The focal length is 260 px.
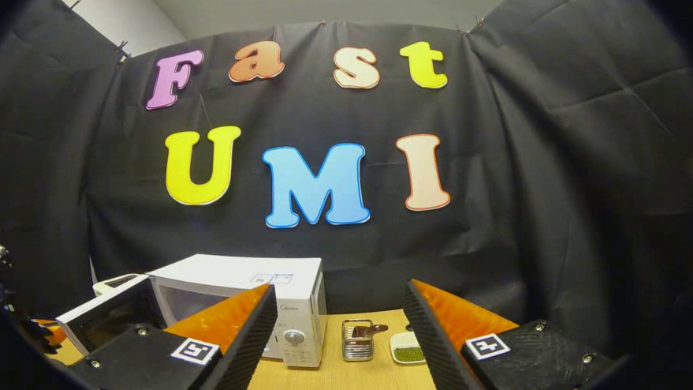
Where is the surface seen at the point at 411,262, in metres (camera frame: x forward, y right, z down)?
(0.825, 0.227, 0.267)

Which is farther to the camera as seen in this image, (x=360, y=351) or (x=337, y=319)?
(x=337, y=319)

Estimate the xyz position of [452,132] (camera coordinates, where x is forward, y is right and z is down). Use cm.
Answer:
(87.8, 41.2, -26.7)

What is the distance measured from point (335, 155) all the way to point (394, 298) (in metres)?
0.607

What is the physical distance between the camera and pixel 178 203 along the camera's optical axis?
30.80 inches

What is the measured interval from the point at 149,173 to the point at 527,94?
1.483m

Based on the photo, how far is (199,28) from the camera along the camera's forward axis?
172.0 centimetres

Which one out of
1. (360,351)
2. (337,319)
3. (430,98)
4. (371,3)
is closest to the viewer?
(360,351)

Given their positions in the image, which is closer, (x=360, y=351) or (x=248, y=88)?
(x=360, y=351)

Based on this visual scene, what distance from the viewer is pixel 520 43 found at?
0.613 metres

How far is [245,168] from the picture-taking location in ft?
2.679

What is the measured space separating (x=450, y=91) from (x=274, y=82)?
0.716 metres

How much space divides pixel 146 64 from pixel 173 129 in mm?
567

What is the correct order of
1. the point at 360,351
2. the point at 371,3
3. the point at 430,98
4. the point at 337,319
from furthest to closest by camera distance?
the point at 371,3
the point at 430,98
the point at 337,319
the point at 360,351

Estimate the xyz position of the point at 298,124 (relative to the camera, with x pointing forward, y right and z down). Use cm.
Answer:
(84.7, -17.0, -28.3)

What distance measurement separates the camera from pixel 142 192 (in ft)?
2.512

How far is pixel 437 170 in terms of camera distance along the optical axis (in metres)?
0.866

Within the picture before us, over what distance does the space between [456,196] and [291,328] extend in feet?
2.384

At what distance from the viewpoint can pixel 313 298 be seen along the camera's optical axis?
0.470 meters

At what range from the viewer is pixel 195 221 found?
0.786 meters

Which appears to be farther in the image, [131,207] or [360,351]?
[131,207]

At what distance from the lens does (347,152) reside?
85.3 cm

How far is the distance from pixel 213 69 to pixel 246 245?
2.713 feet
